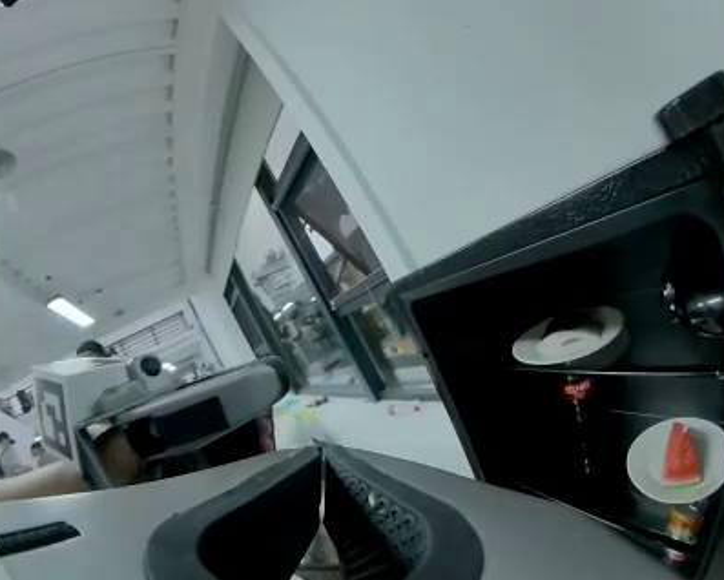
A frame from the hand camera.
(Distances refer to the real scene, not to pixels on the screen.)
What is the direct line distance between the spot at column 241, row 221 and the spot at column 363, row 365? Roughly 5.1 ft in a straight line.
What depth does the camera see the spot at column 241, row 221 at? Around 7.2 ft.
I'm trying to figure out how much farther back the spot at column 241, row 172 is than the spot at column 476, row 466. Any idea? by 4.8 ft
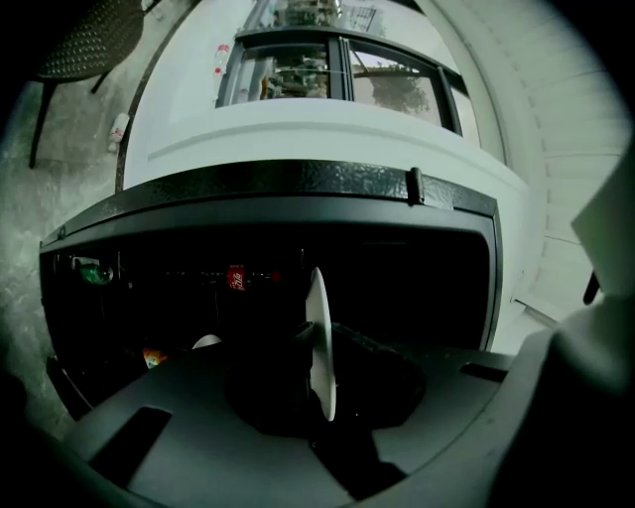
What is the direct line distance between the red can @ column 235, row 278 and the spot at column 416, row 191? Roughly 0.9 ft in a straight line.
What depth does the camera see the spot at column 202, row 274 at? Around 0.8 ft.
I'm trying to figure out how much farther back the spot at column 300, row 122 is than the red can @ column 235, row 278. Any idea? by 0.4 ft
